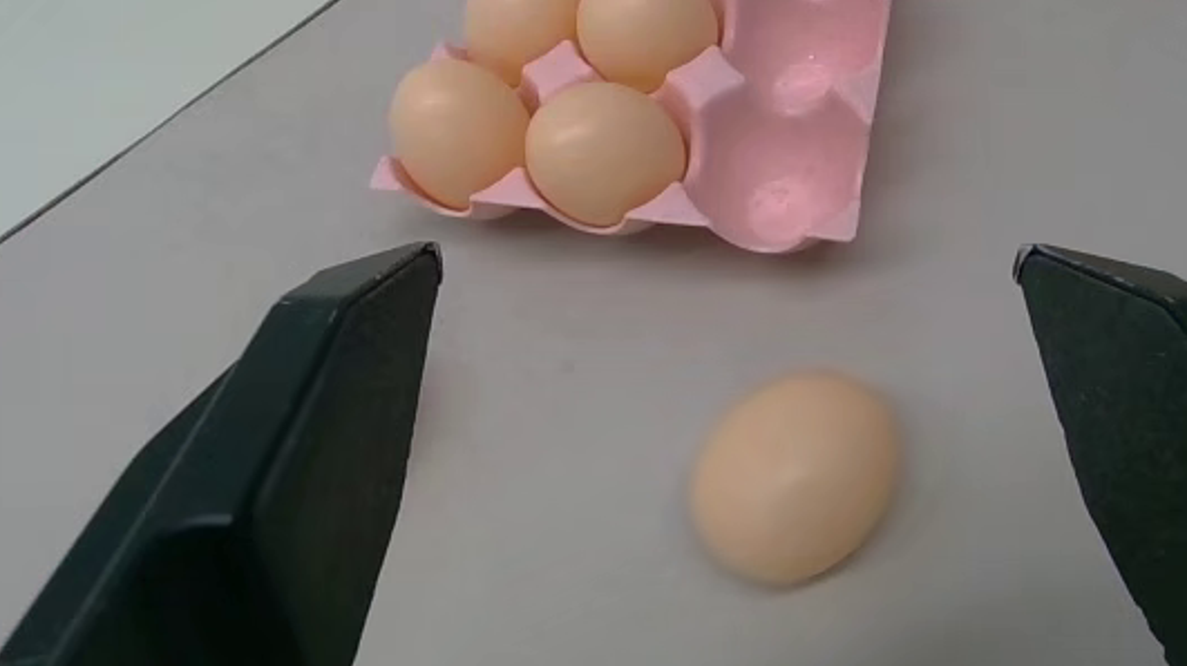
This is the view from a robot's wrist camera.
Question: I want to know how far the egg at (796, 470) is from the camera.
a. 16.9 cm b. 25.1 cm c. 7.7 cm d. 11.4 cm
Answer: a

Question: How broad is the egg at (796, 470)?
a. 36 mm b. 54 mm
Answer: a

